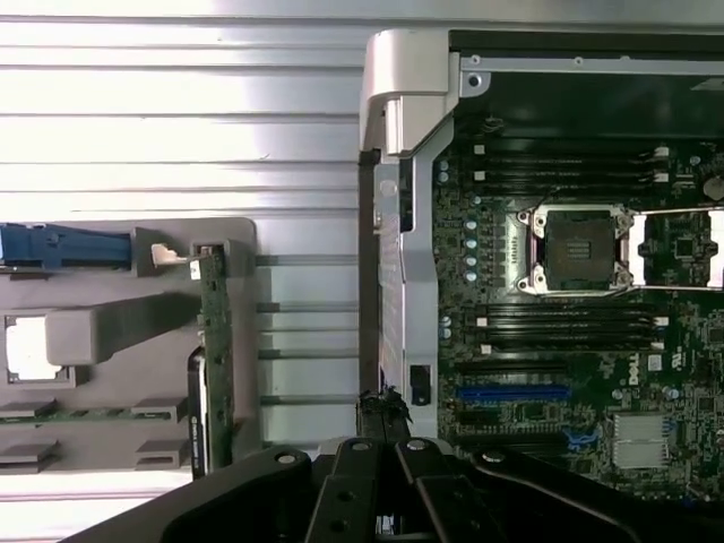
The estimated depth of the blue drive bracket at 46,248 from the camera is 24 cm.
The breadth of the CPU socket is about 8 cm.
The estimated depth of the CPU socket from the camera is 36 cm.
